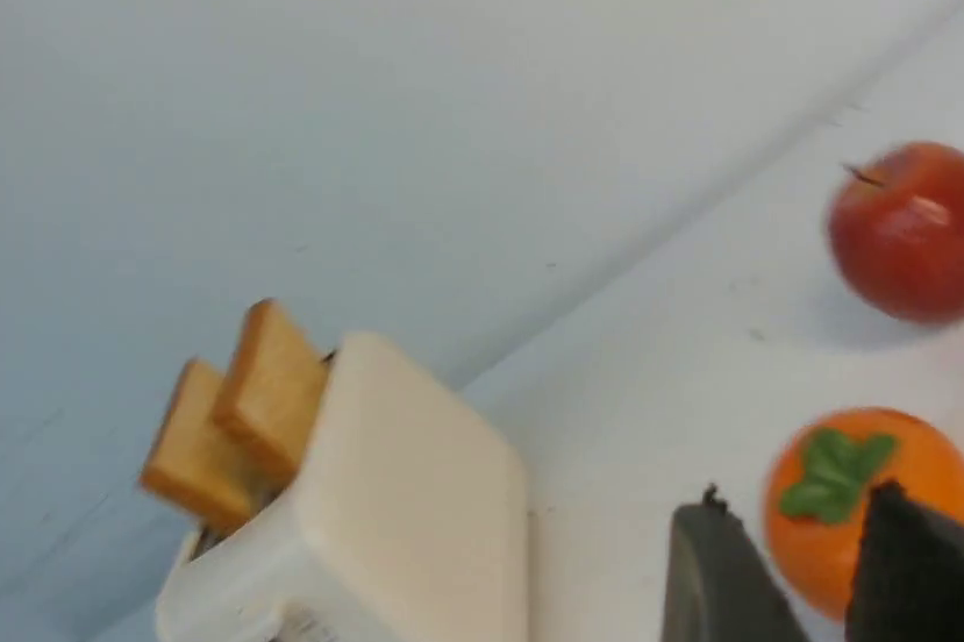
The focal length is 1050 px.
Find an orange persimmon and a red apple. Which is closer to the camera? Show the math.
Orange persimmon: pixel (868, 447), depth ≈ 38.9 cm
Red apple: pixel (920, 211), depth ≈ 45.9 cm
Depths: 38.9 < 45.9
Closer to the camera: orange persimmon
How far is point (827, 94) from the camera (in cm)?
74.2
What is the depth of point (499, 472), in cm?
67.7
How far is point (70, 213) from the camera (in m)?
0.907
